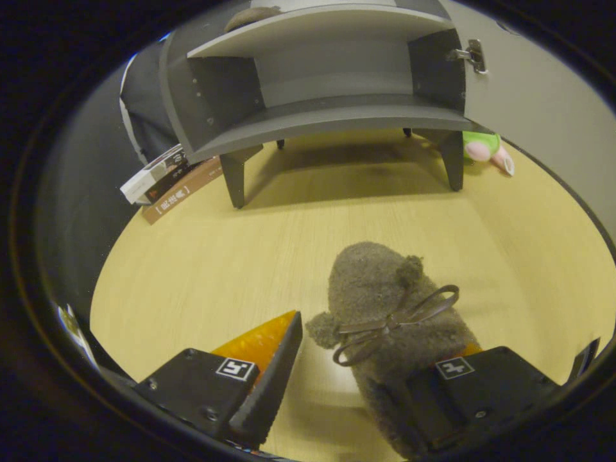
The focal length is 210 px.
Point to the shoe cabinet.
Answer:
(323, 77)

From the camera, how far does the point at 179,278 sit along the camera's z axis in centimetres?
24.6

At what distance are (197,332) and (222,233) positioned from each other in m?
0.174

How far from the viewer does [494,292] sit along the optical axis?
13.1 centimetres

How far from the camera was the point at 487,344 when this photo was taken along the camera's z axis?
3.80 inches

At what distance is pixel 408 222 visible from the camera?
0.233 m

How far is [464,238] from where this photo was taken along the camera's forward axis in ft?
0.629

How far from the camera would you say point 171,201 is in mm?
420

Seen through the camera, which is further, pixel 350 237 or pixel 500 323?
pixel 350 237

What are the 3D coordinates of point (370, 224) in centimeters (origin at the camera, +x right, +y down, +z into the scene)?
(7.7, -0.9, 24.7)

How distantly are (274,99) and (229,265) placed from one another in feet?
1.476

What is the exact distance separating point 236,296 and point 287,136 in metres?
0.221

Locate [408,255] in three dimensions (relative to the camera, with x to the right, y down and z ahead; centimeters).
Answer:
(10.4, 2.9, 19.7)

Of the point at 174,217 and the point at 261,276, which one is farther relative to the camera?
the point at 174,217

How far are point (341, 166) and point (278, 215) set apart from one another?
17.1 centimetres

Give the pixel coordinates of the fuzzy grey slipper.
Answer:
(383, 308)

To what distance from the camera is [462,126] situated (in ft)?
0.562

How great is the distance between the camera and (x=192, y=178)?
0.433 meters

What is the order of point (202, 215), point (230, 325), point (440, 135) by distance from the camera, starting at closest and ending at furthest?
1. point (230, 325)
2. point (440, 135)
3. point (202, 215)

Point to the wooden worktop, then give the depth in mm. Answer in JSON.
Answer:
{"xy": [213, 256], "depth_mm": 264}
